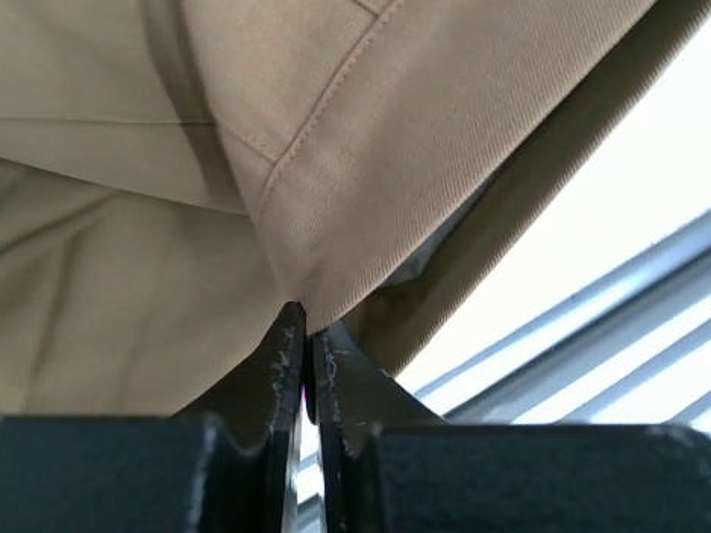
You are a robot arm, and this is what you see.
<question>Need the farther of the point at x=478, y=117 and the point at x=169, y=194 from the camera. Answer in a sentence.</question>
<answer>As for the point at x=478, y=117 and the point at x=169, y=194, the farther away is the point at x=169, y=194.</answer>
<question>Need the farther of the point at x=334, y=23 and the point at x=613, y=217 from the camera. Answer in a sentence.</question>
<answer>As for the point at x=334, y=23 and the point at x=613, y=217, the farther away is the point at x=613, y=217.</answer>
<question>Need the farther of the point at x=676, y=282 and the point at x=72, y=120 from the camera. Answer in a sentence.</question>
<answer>As for the point at x=676, y=282 and the point at x=72, y=120, the farther away is the point at x=676, y=282.</answer>
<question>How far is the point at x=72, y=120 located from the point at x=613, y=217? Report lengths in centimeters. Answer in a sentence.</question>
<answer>The vector from the point at x=72, y=120 to the point at x=613, y=217 has a length of 19.6 centimetres.</answer>
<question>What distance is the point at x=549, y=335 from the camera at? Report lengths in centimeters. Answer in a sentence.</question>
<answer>From the viewpoint of this photo, the point at x=549, y=335 is 23.8 centimetres away.</answer>
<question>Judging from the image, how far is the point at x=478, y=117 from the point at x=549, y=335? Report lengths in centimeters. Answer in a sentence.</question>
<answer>The direct distance between the point at x=478, y=117 and the point at x=549, y=335 works out to 14.5 centimetres.</answer>
